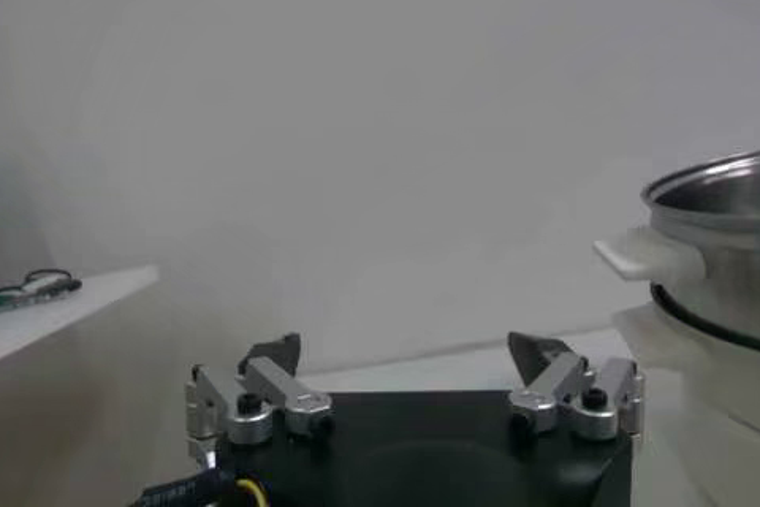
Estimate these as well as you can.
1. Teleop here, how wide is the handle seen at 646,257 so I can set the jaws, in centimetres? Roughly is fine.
6
